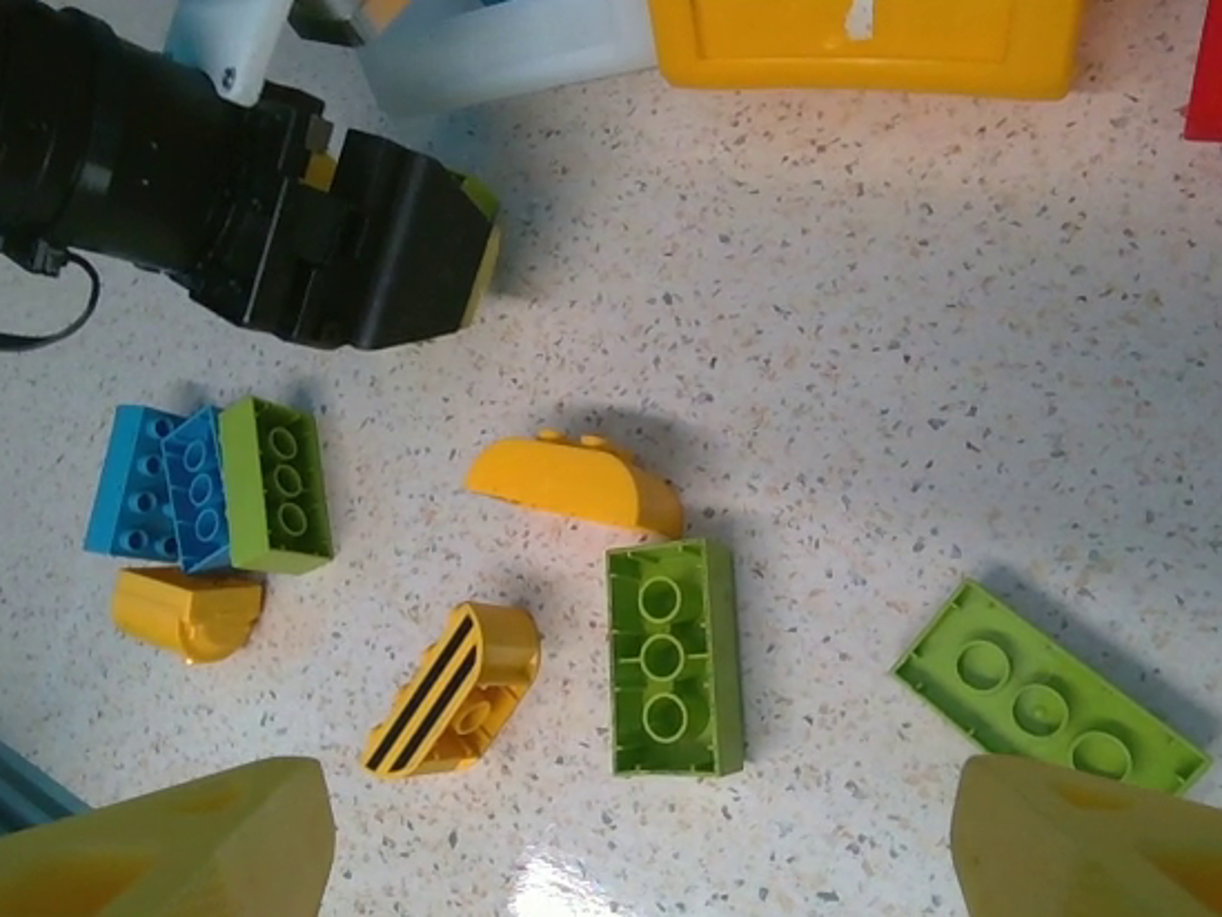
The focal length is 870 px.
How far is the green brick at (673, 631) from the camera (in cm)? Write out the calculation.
Real span ≈ 6.3 cm
Edges: (670, 544), (680, 773)
Span in pixels = √((680 - 670)² + (773 - 544)²) = 229 px
Distance = focal length × real span / span in pixels = 870 × 6.3 / 229 = 23.9 cm
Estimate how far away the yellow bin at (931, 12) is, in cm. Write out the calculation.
Real span ≈ 11.7 cm
Edges: (653, 15), (1080, 15)
Span in pixels = 1080 - 653 = 427 px
Distance = focal length × real span / span in pixels = 870 × 11.7 / 427 = 23.8 cm
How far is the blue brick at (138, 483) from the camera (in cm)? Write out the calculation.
Real span ≈ 6.2 cm
Edges: (130, 555), (148, 407)
Span in pixels = √((148 - 130)² + (555 - 407)²) = 149 px
Distance = focal length × real span / span in pixels = 870 × 6.2 / 149 = 36.2 cm
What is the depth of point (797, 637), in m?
0.25
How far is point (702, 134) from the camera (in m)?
0.30
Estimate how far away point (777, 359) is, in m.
0.27
